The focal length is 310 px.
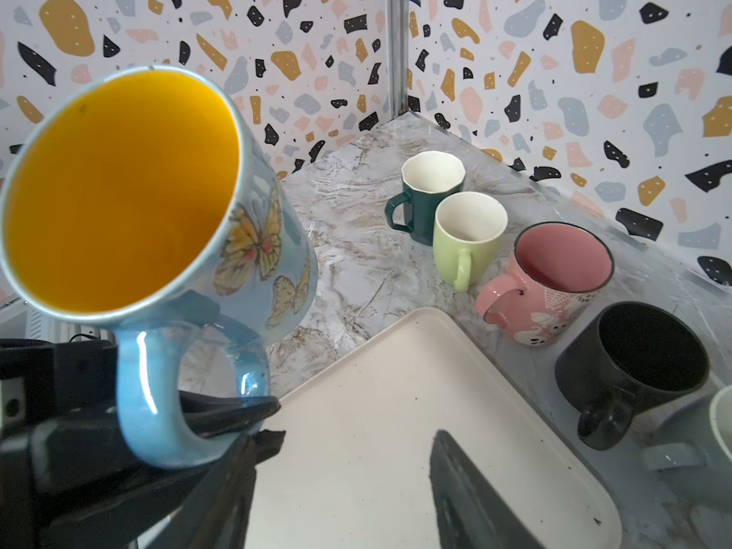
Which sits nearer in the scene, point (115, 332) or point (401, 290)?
point (115, 332)

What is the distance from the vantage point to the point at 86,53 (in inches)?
16.40

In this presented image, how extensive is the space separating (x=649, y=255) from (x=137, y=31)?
2.633ft

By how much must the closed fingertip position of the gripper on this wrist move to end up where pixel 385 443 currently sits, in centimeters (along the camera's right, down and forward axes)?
(2.8, 12.4, 25.0)

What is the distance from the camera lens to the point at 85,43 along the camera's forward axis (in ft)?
1.349

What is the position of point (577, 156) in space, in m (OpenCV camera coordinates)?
(0.328, -0.173, 0.509)

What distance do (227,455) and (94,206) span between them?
0.359 ft

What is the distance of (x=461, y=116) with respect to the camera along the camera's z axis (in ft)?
2.132

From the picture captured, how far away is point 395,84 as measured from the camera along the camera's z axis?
0.722m

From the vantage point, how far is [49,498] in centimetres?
9.8

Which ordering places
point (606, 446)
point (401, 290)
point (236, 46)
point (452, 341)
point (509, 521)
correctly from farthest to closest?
point (236, 46), point (401, 290), point (452, 341), point (606, 446), point (509, 521)

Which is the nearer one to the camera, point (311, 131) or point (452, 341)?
point (452, 341)

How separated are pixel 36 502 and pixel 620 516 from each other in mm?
420

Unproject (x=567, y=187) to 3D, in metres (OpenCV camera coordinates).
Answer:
(0.335, -0.138, 0.546)

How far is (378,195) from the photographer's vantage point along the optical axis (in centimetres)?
58.0

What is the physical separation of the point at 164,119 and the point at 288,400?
1.072ft

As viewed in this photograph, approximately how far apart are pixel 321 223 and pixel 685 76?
19.27 inches

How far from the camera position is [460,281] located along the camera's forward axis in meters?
0.364

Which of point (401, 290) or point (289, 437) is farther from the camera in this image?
point (401, 290)

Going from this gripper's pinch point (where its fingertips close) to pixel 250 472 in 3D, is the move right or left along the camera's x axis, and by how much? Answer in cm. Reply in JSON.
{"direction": "left", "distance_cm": 2.5}

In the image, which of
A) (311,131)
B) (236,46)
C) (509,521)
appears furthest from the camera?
(311,131)

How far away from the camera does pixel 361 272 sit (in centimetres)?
48.3

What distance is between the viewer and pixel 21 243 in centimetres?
9.2

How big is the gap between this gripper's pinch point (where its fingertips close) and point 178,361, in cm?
5.7

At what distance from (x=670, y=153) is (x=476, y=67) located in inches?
12.34

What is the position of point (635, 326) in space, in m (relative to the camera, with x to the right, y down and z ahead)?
(0.265, 0.048, 0.328)

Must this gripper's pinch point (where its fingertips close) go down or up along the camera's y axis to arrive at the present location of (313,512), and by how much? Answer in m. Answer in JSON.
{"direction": "down", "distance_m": 0.178}
